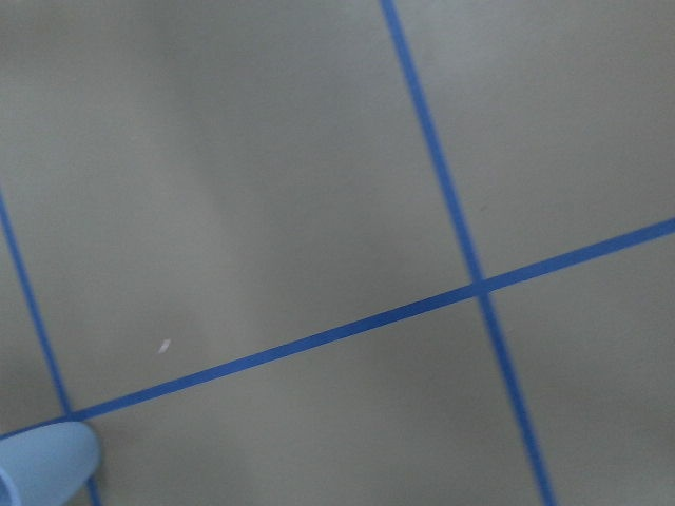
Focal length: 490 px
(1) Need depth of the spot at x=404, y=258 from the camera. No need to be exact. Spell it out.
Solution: Three hundred eighty-five millimetres
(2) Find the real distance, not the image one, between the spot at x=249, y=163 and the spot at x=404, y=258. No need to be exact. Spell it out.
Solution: One hundred fifty-one millimetres
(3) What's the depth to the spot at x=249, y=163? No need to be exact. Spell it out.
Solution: Four hundred eight millimetres
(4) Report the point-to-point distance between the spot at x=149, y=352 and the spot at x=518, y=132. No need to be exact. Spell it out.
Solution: Three hundred sixty-two millimetres
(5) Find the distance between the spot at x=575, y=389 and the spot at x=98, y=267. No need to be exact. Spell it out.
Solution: Four hundred fourteen millimetres
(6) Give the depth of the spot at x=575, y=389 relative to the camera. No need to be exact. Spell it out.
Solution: Three hundred sixty-two millimetres
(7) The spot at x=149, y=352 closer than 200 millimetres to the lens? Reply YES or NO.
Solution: NO
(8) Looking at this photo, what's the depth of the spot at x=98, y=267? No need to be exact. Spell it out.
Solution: Four hundred forty-seven millimetres
